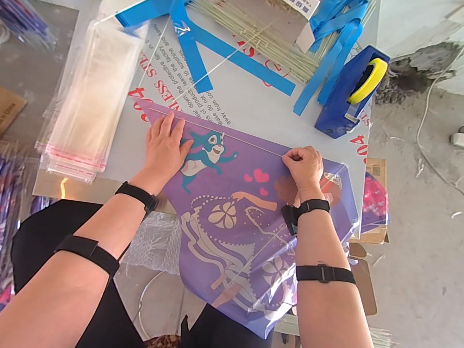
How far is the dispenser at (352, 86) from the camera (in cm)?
48.9
